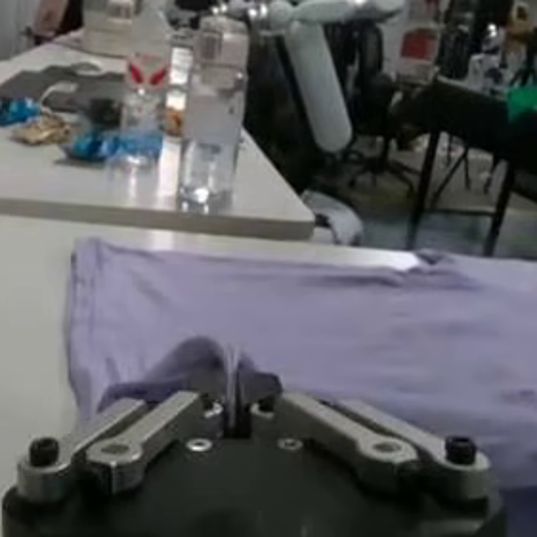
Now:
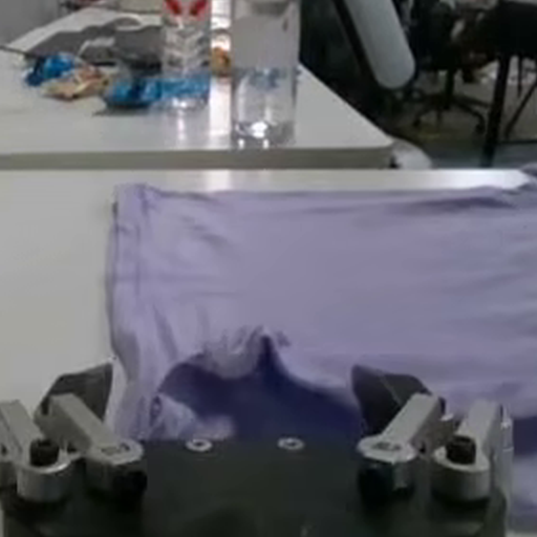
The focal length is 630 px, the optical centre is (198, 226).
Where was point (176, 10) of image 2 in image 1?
[138, 79]
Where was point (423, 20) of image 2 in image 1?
[364, 89]
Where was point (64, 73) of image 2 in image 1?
[28, 119]
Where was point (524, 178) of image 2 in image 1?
[415, 262]
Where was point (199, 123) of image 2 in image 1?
[149, 182]
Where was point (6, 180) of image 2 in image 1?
out of view
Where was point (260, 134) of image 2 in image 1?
[202, 199]
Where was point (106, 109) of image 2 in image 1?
[65, 159]
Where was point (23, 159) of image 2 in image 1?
out of view
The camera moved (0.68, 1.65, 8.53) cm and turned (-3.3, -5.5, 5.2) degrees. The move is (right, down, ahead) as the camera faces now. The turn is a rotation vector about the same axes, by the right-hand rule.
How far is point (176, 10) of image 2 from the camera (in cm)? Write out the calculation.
Same point in image 1: (138, 79)
Lens distortion: small
Corrected for the turn = (138, 79) rotated by (3.3, 5.5, -5.2) degrees = (183, 45)
Shift in y = 45 - 10 = 35 px
Pixels from centre = 45 - 226 = -181 px
Depth = (focal length * move down - pixels from centre * move ahead) / shift = (630 * 1.65 - (-181) * 8.53) / 35 = (1039.5 - (-1543.93)) / 35 = 2583.43 / 35 = 73.8 cm
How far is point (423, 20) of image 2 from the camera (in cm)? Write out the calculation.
Same point in image 1: (364, 89)
Lens distortion: small
Corrected for the turn = (364, 89) rotated by (3.3, 5.5, -5.2) degrees = (418, 28)
Shift in y = 28 - 20 = 8 px, too small to triangulate
Estimated depth: about 342.1 cm
